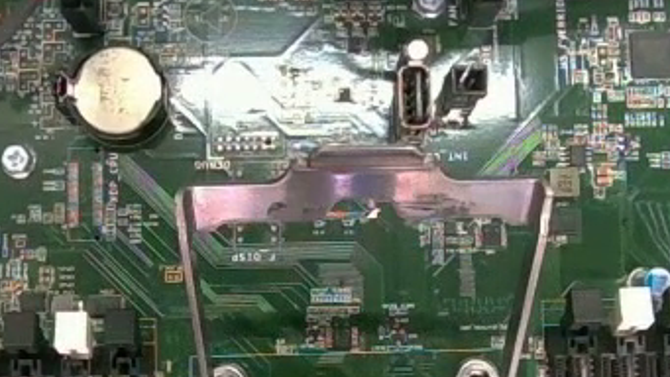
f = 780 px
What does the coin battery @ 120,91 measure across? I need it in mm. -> 22 millimetres
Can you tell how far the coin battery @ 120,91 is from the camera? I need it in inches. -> 6.8 inches
